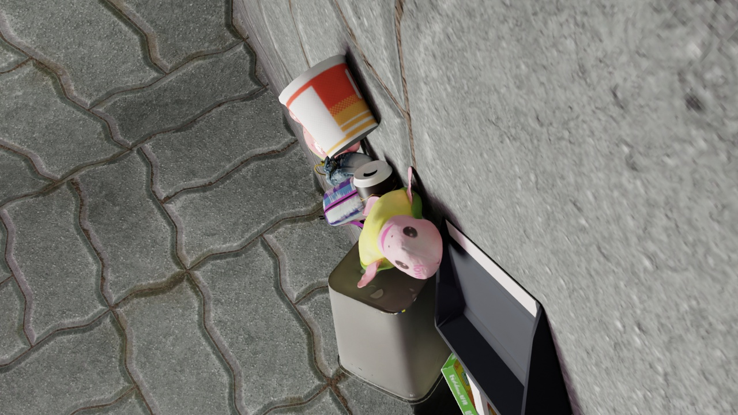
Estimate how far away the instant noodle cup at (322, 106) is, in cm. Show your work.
Endpoints: (307, 69), (358, 142)
True size ~ 14.2 cm
Size in pixels = sqrt((358 - 307)**2 + (142 - 69)**2) = 89 px
Focal length ~ 530 px
Depth = focal length * true size / size in pixels = 530 * 14.2 / 89 = 84.6 cm
